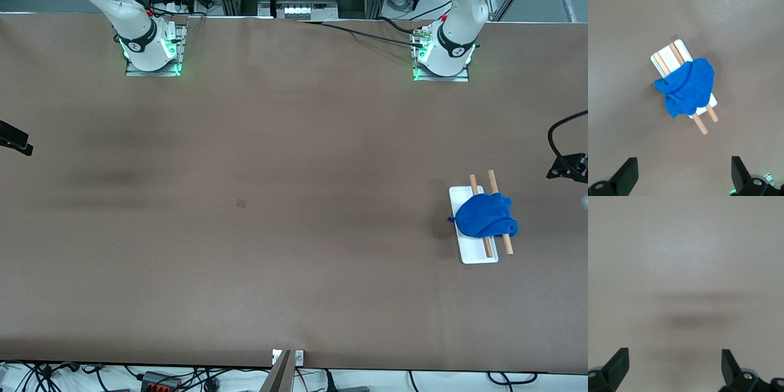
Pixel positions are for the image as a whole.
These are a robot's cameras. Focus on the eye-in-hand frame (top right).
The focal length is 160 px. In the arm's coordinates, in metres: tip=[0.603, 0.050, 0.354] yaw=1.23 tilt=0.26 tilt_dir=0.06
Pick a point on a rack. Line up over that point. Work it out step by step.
Rack: at (682, 47)
Where the gripper would land: (680, 96)
Offset right in the picture ≈ 0.012 m
Offset up in the picture ≈ 0.108 m
Picture right, in the arm's axes = (cos(yaw), sin(yaw)) = (cos(1.23), sin(1.23)) = (0.334, 0.942)
Picture up, in the arm's axes = (-sin(yaw), cos(yaw)) = (-0.942, 0.334)
Move = offset right × picture right + offset up × picture up = 0.012 × (0.334, 0.942) + 0.108 × (-0.942, 0.334) = (-0.098, 0.047) m
New position = tip + move = (0.603, 0.050) + (-0.098, 0.047) = (0.505, 0.097) m
Length of the move = √((-0.098)² + 0.047²) = 0.109 m
Lined up to begin with (within 0.02 m)? 0.109 ≥ 0.02, so no
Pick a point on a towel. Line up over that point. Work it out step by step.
Towel: at (688, 87)
Where the gripper would land: (680, 96)
Offset right in the picture ≈ 0.018 m
Offset up in the picture ≈ 0.022 m
Picture right, in the arm's axes = (cos(yaw), sin(yaw)) = (cos(1.23), sin(1.23)) = (0.334, 0.942)
Picture up, in the arm's axes = (-sin(yaw), cos(yaw)) = (-0.942, 0.334)
Move = offset right × picture right + offset up × picture up = 0.018 × (0.334, 0.942) + 0.022 × (-0.942, 0.334) = (-0.015, 0.024) m
New position = tip + move = (0.603, 0.050) + (-0.015, 0.024) = (0.588, 0.074) m
Length of the move = √((-0.015)² + 0.024²) = 0.028 m
Lined up to begin with (within 0.02 m)? 0.028 ≥ 0.02, so no
